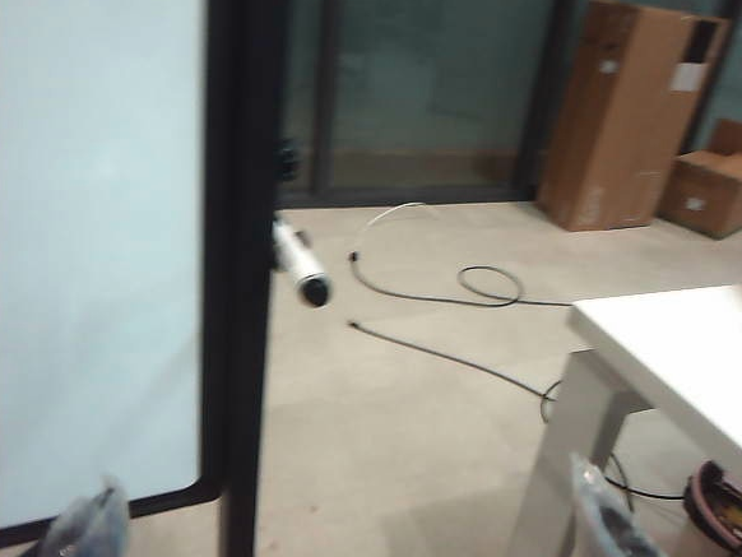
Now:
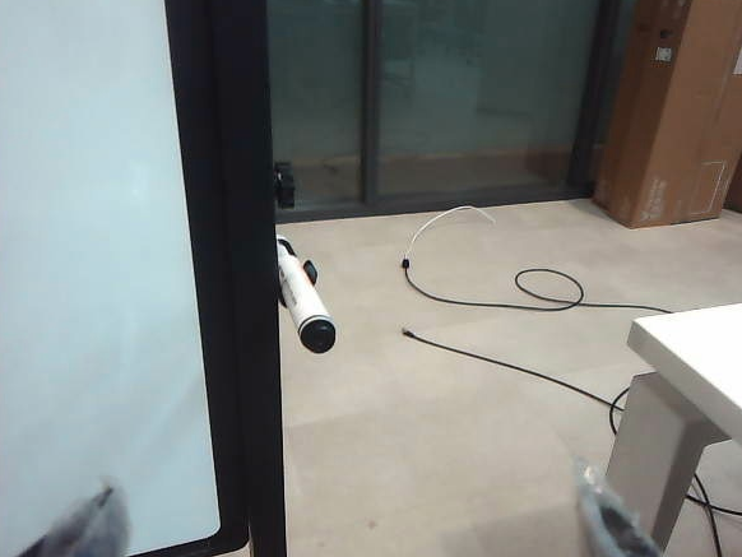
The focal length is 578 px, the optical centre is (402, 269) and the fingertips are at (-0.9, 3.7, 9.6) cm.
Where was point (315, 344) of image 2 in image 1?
[313, 299]
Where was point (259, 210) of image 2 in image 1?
[266, 178]
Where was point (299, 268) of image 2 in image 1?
[292, 237]
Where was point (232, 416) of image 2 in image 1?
[221, 372]
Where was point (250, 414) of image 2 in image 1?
[239, 370]
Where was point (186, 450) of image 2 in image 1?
[175, 405]
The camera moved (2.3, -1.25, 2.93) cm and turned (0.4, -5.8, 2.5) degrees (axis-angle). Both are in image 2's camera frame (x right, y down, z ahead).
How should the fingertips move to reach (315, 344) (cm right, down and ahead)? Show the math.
In image 1: (313, 299)
Lens distortion: small
With the camera's turn undone = (313, 299) rotated by (-0.4, 5.8, -2.5) degrees = (374, 305)
Shift in x = 374 - 315 = 59 px
Pixels from centre = 374 - 402 = -28 px
Depth = (focal length * move right - pixels from centre * move ahead) / shift = (578 * 2.3 - (-28) * 2.93) / 59 = (1329.4 - (-82.04)) / 59 = 1411.44 / 59 = 23.9 cm
Right of the camera = (x - centre x) * depth / focal length = (315 - 402) * 23.9 / 578 = -3.6 cm
Down from the camera = (y - centre y) * depth / focal length = (344 - 269) * 23.9 / 578 = 3.1 cm
Offset = (right, down, depth) - fingertips = (-3.6, 3.1, 23.9) - (-0.9, 3.7, 9.6) = (-2.7, -0.6, 14.3) cm
Between the fingers? no
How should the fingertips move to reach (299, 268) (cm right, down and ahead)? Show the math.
In image 1: (292, 237)
Lens distortion: small
With the camera's turn undone = (292, 237) rotated by (-0.4, 5.8, -2.5) degrees = (351, 245)
Shift in x = 351 - 299 = 52 px
Pixels from centre = 351 - 402 = -51 px
Depth = (focal length * move right - pixels from centre * move ahead) / shift = (578 * 2.3 - (-51) * 2.93) / 52 = (1329.4 - (-149.43)) / 52 = 1478.83 / 52 = 28.4 cm
Right of the camera = (x - centre x) * depth / focal length = (299 - 402) * 28.4 / 578 = -5.1 cm
Down from the camera = (y - centre y) * depth / focal length = (268 - 269) * 28.4 / 578 = 0.0 cm
Offset = (right, down, depth) - fingertips = (-5.1, 0.0, 28.4) - (-0.9, 3.7, 9.6) = (-4.2, -3.7, 18.8) cm
Between the fingers? no
